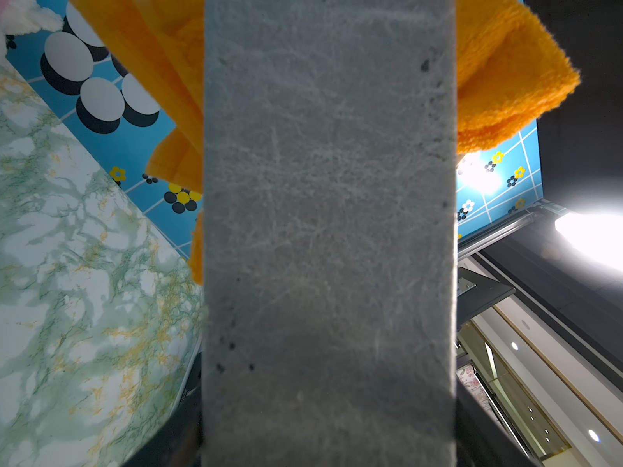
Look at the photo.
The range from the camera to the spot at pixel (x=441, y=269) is 7 cm.
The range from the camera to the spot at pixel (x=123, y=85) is 53 cm.
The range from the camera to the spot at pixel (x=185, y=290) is 63 cm.
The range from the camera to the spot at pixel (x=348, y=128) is 6 cm.
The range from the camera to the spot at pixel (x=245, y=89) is 6 cm.
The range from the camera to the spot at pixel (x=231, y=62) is 6 cm.
